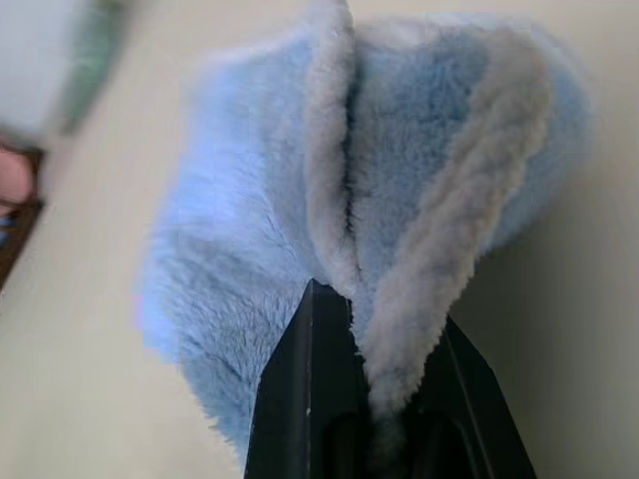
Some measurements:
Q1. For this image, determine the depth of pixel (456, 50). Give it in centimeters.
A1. 6.5 centimeters

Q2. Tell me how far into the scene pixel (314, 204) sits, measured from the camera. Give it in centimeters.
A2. 7.0 centimeters

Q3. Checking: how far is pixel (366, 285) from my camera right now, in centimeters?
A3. 6.6 centimeters

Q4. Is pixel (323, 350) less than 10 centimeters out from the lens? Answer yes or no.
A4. yes

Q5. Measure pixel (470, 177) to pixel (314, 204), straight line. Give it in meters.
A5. 0.024 meters

